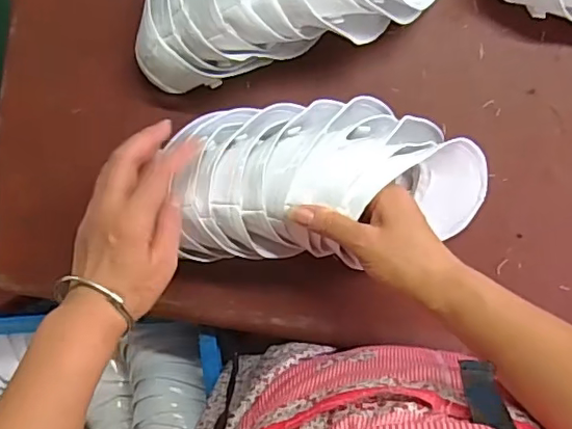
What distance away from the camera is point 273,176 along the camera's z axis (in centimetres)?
47.7

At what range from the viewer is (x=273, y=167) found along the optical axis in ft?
1.568

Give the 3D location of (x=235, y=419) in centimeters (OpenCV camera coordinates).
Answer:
(-4.2, 16.9, 48.5)

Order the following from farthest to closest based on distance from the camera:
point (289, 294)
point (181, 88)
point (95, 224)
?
point (289, 294) > point (181, 88) > point (95, 224)

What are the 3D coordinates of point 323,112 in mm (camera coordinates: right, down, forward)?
(32, -88, 498)

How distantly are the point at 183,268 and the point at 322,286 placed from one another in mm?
146

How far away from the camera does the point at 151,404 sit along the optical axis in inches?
29.64

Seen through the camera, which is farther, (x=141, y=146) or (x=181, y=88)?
(x=181, y=88)

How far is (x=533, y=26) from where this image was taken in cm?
56.3

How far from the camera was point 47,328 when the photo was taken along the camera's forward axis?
1.406ft

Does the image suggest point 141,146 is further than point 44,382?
Yes

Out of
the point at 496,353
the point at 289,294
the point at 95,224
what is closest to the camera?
the point at 496,353

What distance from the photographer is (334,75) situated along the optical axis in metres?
0.576

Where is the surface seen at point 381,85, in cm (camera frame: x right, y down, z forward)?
(9.4, -12.9, 57.8)

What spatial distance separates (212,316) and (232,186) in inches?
7.26

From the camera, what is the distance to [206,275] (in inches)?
23.88

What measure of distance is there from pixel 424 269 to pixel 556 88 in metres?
0.271

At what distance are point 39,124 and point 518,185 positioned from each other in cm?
49.0

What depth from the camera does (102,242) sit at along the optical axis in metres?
0.438

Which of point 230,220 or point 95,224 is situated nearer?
point 95,224

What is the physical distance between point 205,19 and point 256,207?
0.169 metres

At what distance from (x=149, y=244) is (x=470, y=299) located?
242 millimetres

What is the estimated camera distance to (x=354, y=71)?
57.4 cm
